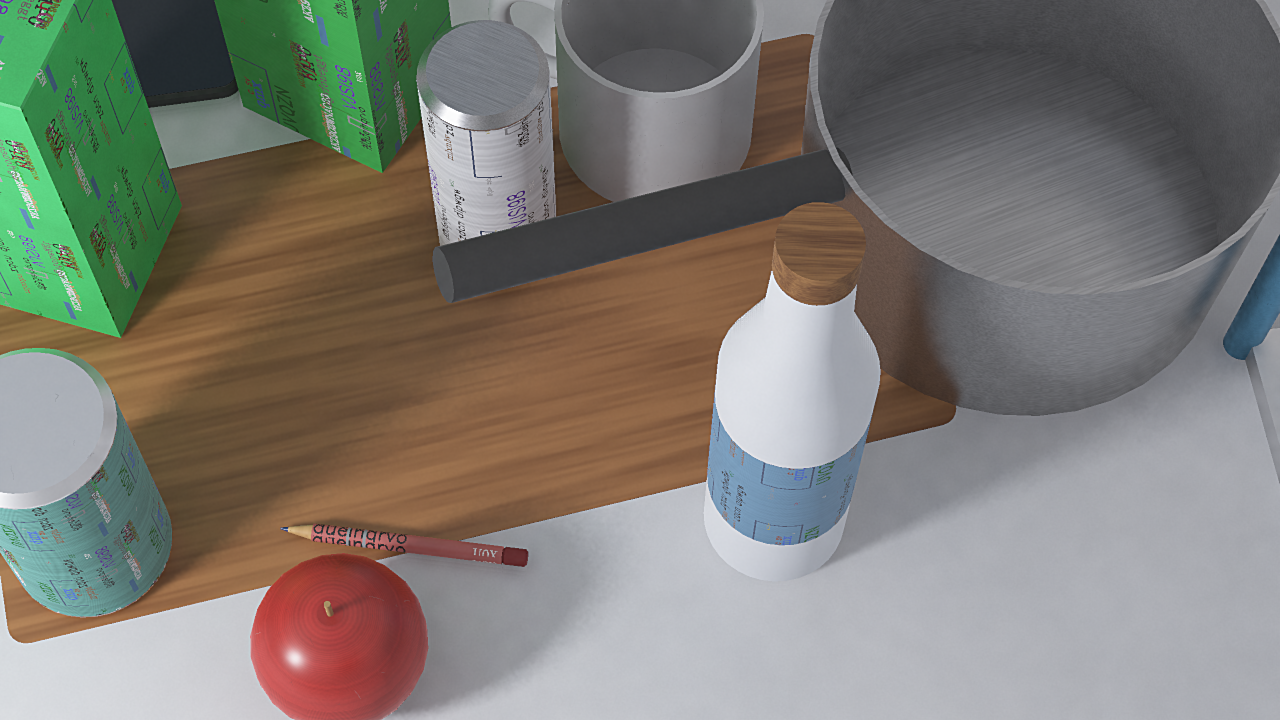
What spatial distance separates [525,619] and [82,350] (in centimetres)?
23.4

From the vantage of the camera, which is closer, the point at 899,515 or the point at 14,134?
the point at 14,134

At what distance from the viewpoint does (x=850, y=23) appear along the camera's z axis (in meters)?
0.944

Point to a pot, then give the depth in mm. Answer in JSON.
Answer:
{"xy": [993, 187], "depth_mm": 989}

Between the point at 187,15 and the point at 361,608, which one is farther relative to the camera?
the point at 187,15

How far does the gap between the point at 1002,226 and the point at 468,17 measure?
0.273 meters

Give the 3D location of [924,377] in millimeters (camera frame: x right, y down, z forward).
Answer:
(123, 8, 932)

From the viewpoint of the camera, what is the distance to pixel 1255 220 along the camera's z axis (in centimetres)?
85.3

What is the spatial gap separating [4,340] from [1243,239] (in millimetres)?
530

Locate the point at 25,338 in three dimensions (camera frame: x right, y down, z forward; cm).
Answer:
(-27.1, -0.9, 95.3)

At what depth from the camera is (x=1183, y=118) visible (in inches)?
39.07

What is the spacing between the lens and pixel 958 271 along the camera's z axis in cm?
84.2

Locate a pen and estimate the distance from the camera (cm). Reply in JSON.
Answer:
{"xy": [412, 544], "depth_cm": 90.2}

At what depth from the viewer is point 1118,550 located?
0.913 meters

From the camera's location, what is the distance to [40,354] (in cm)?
81.2

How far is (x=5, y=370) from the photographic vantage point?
0.809 m

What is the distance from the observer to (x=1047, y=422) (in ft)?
3.084

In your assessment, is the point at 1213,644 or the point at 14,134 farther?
the point at 1213,644

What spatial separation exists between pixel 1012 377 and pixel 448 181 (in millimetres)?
250
